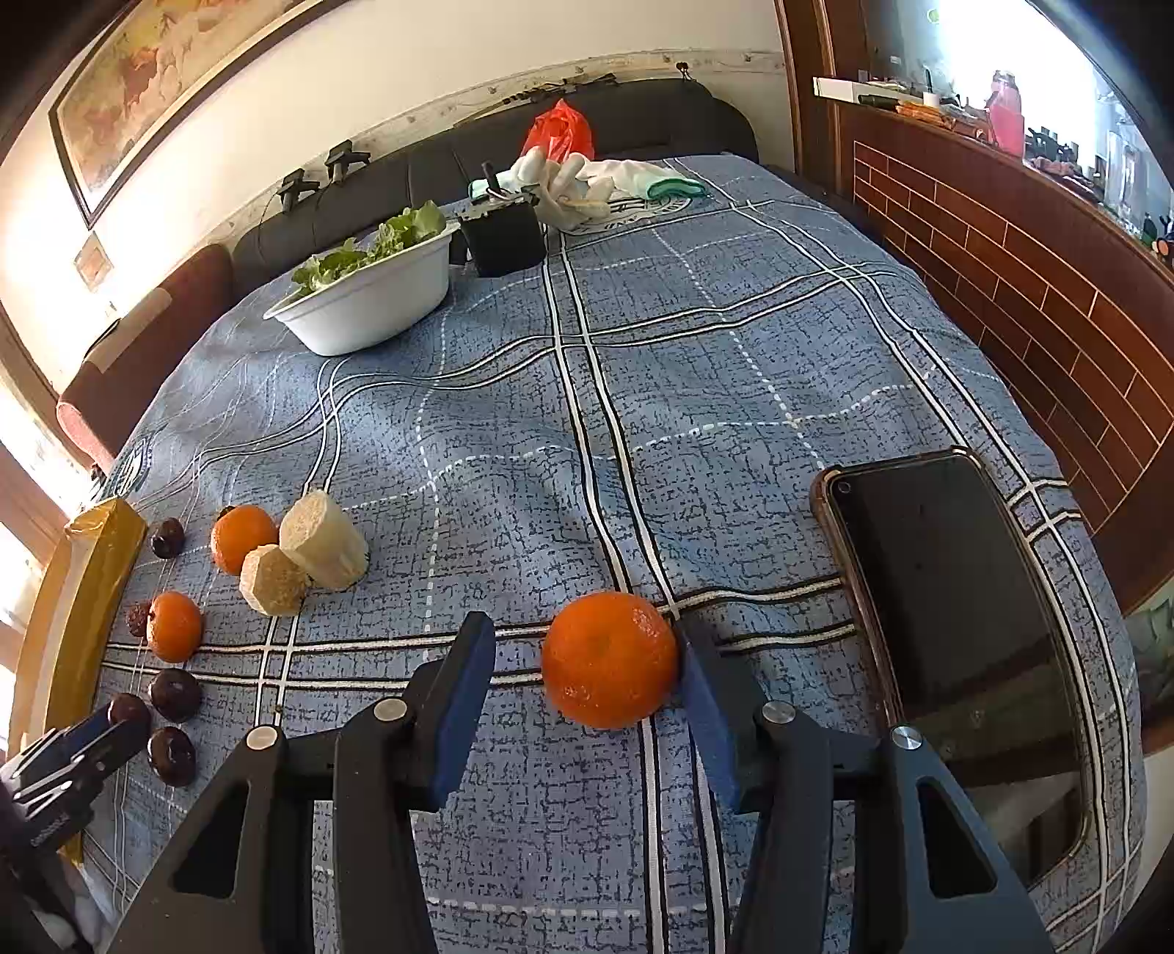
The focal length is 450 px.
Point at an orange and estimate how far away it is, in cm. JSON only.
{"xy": [609, 650], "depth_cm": 10.2}
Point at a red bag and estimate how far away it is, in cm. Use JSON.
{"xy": [560, 130], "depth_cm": 68.5}
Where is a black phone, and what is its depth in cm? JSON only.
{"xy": [952, 607], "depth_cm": 9.7}
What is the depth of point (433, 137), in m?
1.02
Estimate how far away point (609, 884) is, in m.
0.08
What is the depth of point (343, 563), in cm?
15.8
